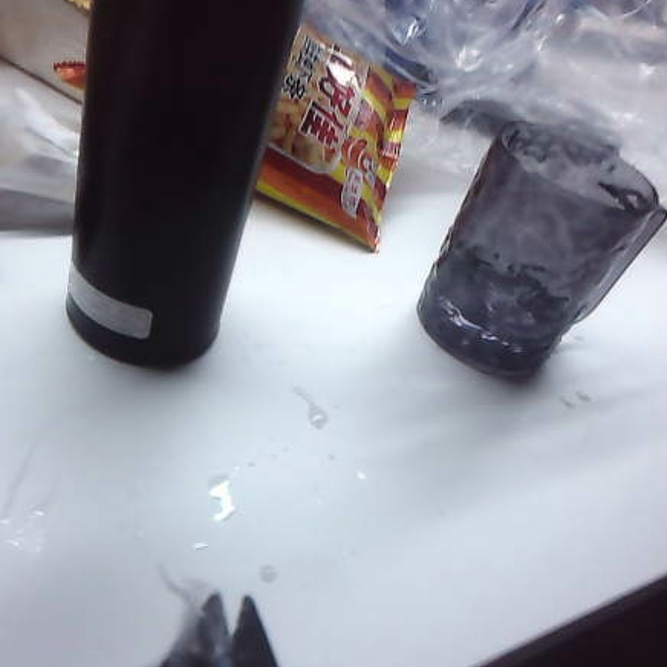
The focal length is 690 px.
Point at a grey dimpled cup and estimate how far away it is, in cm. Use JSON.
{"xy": [559, 214], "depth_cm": 29.0}
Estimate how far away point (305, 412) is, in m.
0.288
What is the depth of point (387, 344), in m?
0.339
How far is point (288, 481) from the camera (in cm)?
25.9
